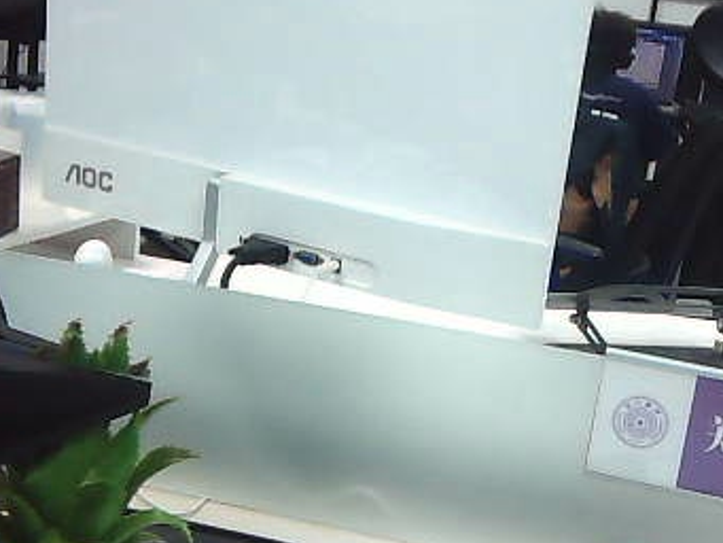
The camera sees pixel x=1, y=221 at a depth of 1.075 meters.
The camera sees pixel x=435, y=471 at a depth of 0.677 meters.
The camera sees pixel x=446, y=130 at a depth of 0.758 meters.
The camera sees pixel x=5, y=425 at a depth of 0.376 meters.
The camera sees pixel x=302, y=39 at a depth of 0.796 meters.
